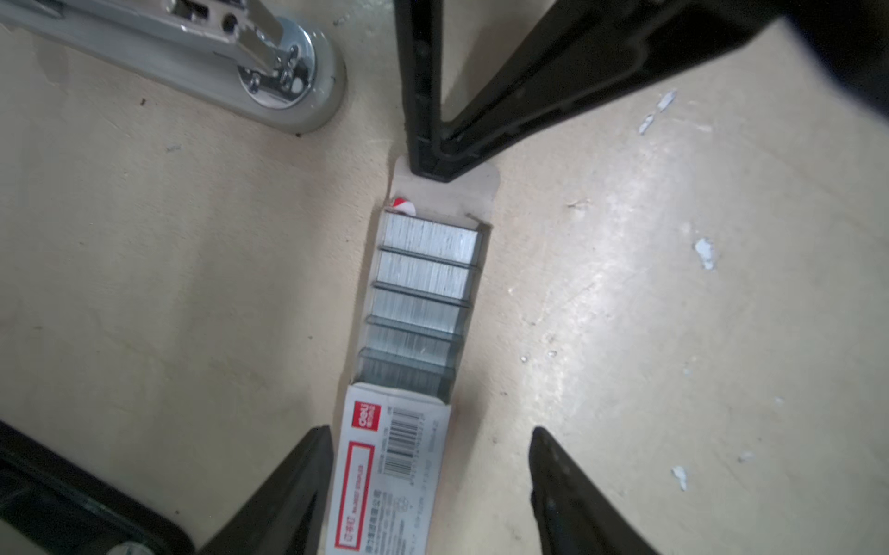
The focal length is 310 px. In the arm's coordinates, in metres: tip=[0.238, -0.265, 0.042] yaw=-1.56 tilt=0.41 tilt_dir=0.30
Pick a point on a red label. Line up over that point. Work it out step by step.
Red label: at (366, 415)
Where the gripper would land: (430, 412)
Error right in the image ~ -0.024 m
Error up in the image ~ -0.002 m
Image right, in the arm's axes = (cos(yaw), sin(yaw)) = (cos(-1.56), sin(-1.56)) = (0.011, -1.000)
Image up, in the arm's axes = (-sin(yaw), cos(yaw)) = (1.000, 0.011)
Move = error right * image right + error up * image up = -0.024 * (0.011, -1.000) + (-0.002) * (1.000, 0.011) = (-0.002, 0.024) m
New position = tip + move = (0.238, -0.265) + (-0.002, 0.024) = (0.236, -0.241) m
Length of the move = sqrt((-0.002)**2 + 0.024**2) = 0.024 m
Lined up already (within 0.02 m)? 0.024 >= 0.02, so no
